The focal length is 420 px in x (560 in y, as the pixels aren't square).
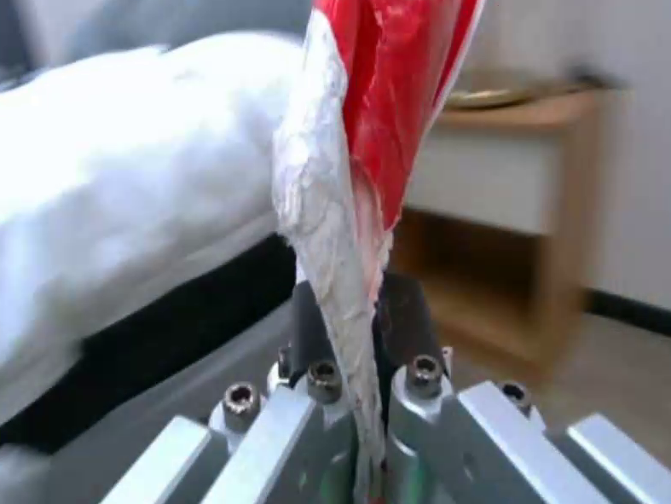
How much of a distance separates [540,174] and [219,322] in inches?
24.95

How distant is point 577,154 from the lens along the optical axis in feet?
2.707

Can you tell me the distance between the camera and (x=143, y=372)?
0.705m

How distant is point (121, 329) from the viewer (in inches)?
25.92

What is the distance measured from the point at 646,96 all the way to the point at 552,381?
0.489 metres

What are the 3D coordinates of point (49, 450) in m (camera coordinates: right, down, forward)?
(-0.457, 0.239, 0.622)

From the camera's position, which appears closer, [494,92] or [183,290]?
[183,290]

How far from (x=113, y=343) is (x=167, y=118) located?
0.288 meters

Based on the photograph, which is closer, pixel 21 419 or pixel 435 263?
pixel 21 419

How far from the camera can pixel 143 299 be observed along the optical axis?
2.183 ft

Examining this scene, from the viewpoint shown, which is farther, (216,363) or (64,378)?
(216,363)

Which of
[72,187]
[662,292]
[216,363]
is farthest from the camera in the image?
[662,292]

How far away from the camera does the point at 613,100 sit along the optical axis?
0.929 meters

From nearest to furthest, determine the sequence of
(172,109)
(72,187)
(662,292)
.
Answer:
(72,187), (172,109), (662,292)

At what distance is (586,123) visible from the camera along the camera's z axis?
0.824 meters

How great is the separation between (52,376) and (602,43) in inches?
45.36

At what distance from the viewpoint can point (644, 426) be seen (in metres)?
0.816

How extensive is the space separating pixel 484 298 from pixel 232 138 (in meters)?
0.695

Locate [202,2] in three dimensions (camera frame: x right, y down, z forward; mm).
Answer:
(-333, -466, 1028)

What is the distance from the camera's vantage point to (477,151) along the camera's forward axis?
844mm

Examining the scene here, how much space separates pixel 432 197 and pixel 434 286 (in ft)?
0.832

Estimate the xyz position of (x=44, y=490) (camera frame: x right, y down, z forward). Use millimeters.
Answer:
(-463, 285, 616)

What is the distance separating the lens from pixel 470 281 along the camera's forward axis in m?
1.133
